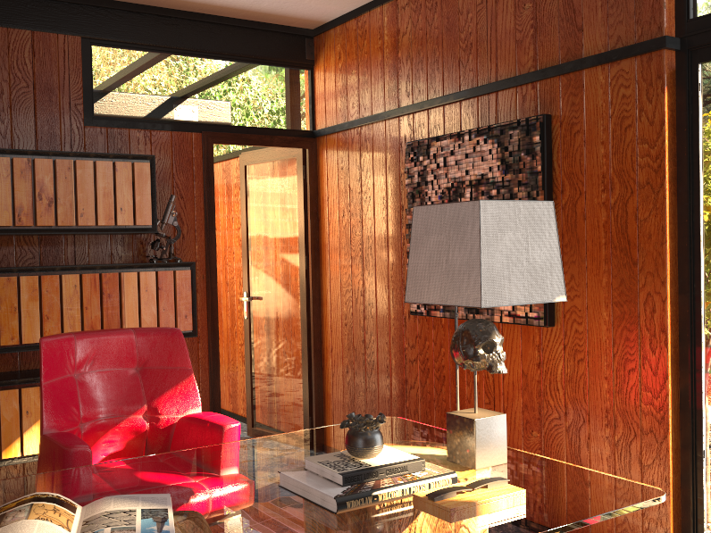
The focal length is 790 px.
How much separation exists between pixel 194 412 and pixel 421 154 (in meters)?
1.70

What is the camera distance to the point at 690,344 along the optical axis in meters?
2.88

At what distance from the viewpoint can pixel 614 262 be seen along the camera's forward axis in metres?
3.06

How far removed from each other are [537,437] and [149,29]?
9.41ft

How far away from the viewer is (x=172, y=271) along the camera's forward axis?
397 centimetres

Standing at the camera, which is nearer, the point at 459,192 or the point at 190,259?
the point at 459,192

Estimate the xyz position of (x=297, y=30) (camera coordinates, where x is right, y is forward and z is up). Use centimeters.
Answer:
(-34, 471, 140)

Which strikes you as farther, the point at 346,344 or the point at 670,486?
the point at 346,344

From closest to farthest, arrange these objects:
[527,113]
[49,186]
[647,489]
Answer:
[647,489] → [527,113] → [49,186]

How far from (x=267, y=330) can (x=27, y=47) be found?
7.35 ft

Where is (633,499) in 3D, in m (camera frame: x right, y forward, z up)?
(0.66, 1.91, -0.56)

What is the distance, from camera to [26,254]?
387 centimetres

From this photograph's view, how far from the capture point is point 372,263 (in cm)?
437

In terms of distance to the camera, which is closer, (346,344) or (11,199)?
(11,199)

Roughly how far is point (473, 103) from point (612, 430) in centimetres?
156

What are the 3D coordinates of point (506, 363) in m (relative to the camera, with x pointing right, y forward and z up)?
(0.67, 3.55, -0.43)

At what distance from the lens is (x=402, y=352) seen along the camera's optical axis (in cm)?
417

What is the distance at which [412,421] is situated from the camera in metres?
2.80

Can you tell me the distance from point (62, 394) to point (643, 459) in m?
2.15

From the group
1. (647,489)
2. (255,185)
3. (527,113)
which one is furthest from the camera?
(255,185)

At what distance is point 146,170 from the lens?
3891 mm

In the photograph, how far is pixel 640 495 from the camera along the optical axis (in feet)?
6.36

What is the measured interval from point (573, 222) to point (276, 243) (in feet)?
7.57
